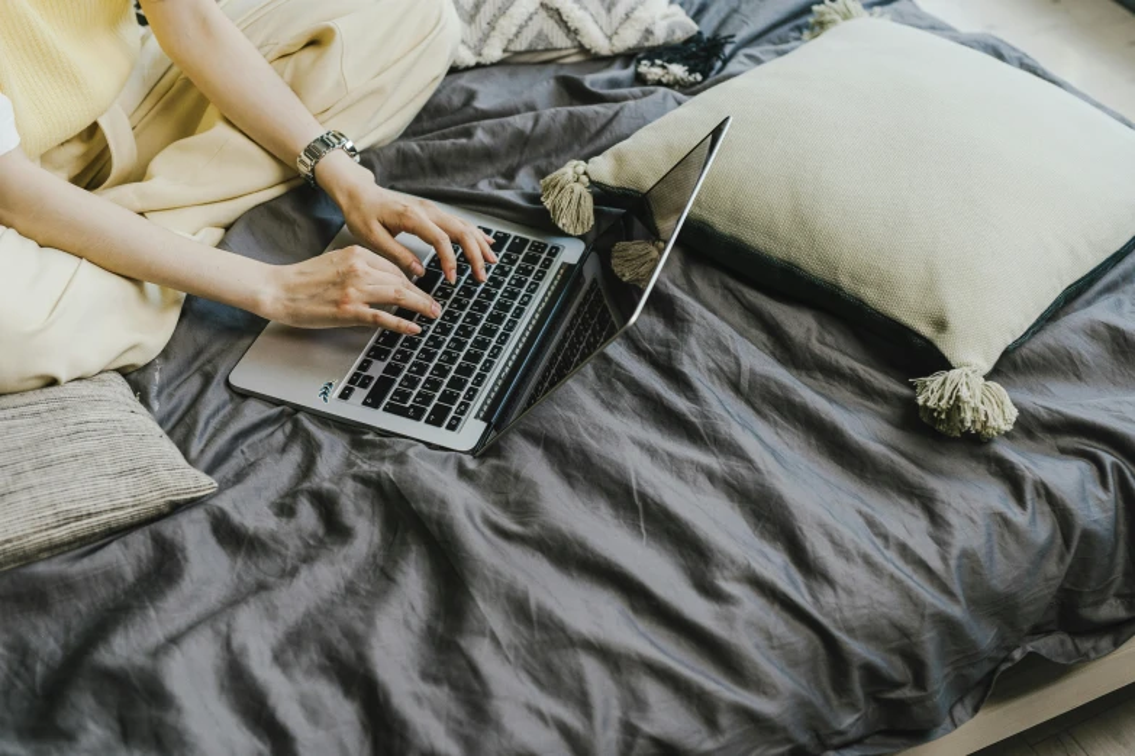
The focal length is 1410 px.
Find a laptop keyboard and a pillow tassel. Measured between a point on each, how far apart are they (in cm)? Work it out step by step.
Laptop keyboard: at (454, 338), depth ≈ 116.9 cm
Pillow tassel: at (964, 403), depth ≈ 107.7 cm
Difference in the image plane ≈ 40.1 cm
Depth difference = 116.9 − 107.7 = 9.2 cm
Total distance = √(difference in the image plane² + depth difference²) = √(40.1² + 9.2²) = 41.1 cm
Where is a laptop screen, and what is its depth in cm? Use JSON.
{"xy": [613, 281], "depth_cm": 114.3}
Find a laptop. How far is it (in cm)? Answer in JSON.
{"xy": [481, 328], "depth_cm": 117.5}
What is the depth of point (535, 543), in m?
1.06
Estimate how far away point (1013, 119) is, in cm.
120.0
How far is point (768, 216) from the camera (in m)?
1.17
